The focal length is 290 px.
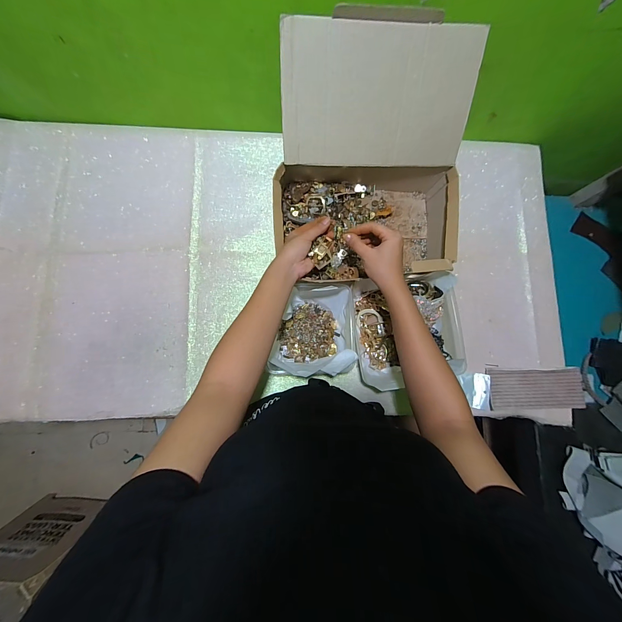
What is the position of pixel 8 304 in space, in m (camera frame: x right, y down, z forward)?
(-0.581, -0.013, 0.555)

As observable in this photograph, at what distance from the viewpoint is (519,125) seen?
0.621m

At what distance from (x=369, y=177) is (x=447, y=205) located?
0.535ft

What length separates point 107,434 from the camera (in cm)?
122.1

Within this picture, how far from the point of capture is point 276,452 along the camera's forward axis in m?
0.327

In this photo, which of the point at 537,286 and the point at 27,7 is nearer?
the point at 27,7

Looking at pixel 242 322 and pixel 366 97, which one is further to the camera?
pixel 366 97

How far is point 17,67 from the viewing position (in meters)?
0.509

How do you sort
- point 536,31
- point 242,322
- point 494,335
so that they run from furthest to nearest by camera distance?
point 494,335 → point 536,31 → point 242,322

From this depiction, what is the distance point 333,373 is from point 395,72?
0.491 m

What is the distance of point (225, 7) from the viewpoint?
417 millimetres

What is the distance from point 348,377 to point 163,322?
381mm

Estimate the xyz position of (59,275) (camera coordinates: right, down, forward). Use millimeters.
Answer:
(-498, -71, 571)

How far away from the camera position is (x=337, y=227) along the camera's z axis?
1.865ft

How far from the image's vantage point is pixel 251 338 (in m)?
0.398

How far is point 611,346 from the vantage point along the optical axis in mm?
744

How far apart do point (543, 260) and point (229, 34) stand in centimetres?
72.7

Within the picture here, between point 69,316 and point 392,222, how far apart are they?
2.227ft

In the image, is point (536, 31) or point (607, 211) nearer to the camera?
point (536, 31)

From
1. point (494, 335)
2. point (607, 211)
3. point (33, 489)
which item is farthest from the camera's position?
point (33, 489)

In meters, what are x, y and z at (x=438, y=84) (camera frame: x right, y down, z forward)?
(0.207, -0.367, 0.469)

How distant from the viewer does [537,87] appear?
0.536 metres

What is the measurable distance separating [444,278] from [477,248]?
15.4 cm
